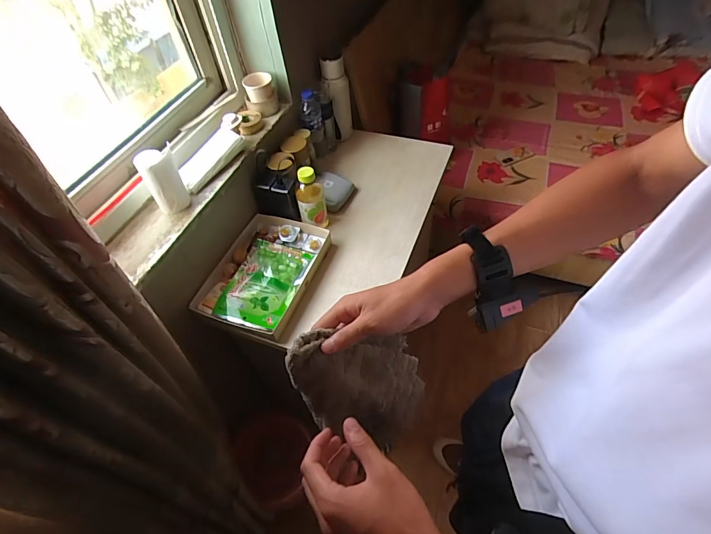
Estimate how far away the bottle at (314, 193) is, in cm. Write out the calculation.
Edges: (305, 166), (317, 226)
True size ≈ 15.3 cm
Size in pixels = √((317 − 305)² + (226 − 166)²) = 61 px
Focal length ≈ 390 px
Depth = focal length × true size / size in pixels = 390 × 15.3 / 61 = 97.8 cm
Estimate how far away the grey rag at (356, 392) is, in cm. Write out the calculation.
Edges: (291, 383), (424, 383)
True size ≈ 14.3 cm
Size in pixels = 424 − 291 = 133 px
Depth = focal length × true size / size in pixels = 390 × 14.3 / 133 = 41.9 cm
